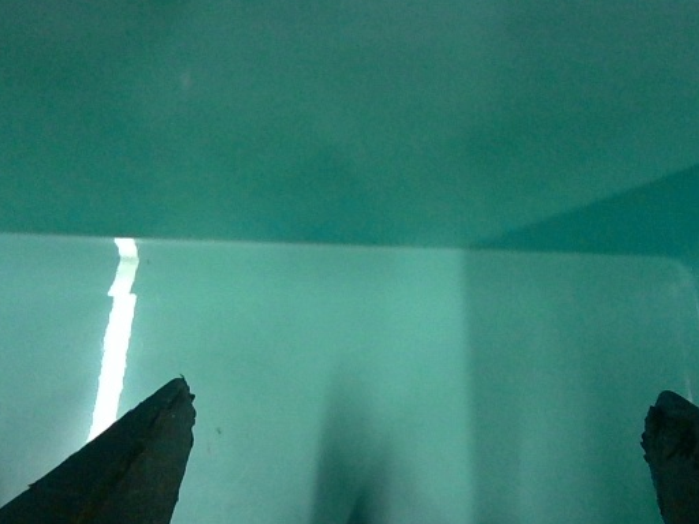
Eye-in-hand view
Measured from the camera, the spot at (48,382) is 0.158 m away.
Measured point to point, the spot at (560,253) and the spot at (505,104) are 0.079 m apart.
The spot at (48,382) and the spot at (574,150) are 0.152 m apart.
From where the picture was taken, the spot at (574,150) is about 0.119 m away.
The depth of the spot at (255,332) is 0.162 m.
